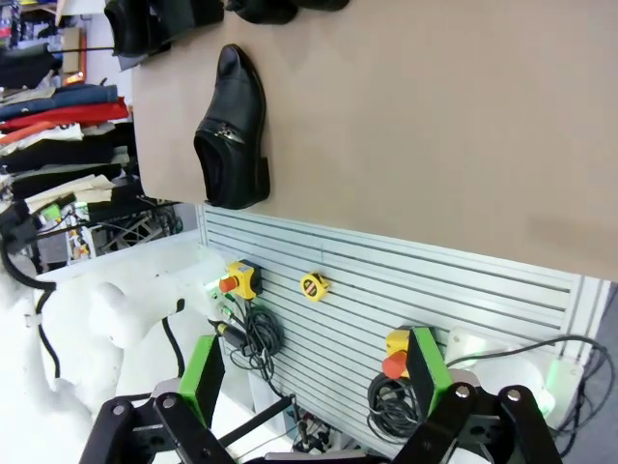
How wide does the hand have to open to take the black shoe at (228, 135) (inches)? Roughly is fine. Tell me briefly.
My estimate is 4 inches.

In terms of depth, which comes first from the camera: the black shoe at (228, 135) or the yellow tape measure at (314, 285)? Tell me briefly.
The black shoe is nearer the lens.

